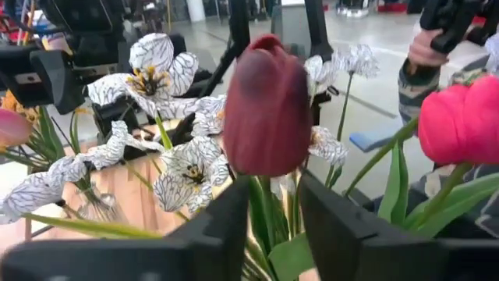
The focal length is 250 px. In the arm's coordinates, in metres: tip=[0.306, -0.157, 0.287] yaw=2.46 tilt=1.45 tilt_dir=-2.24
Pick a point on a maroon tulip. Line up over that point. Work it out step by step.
Maroon tulip: pixel (267, 109)
Going straight down, the gripper lands at: (275, 186)
Gap right in the picture ≈ -0.001 m
Gap up in the picture ≈ 0.000 m
Picture right, in the arm's axes = (cos(yaw), sin(yaw)) = (cos(2.46), sin(2.46)) = (-0.777, 0.630)
Picture up, in the arm's axes = (-sin(yaw), cos(yaw)) = (-0.630, -0.777)
Move = gap right × picture right + gap up × picture up = -0.001 × (-0.777, 0.630) + 0.000 × (-0.630, -0.777) = (0.001, -0.001) m
Goal = tip + move = (0.306, -0.157) + (0.001, -0.001) = (0.307, -0.158) m
Length of the move = √(0.001² + (-0.001)²) = 0.001 m
Lined up before moving (within 0.02 m)? 0.001 < 0.02, so yes
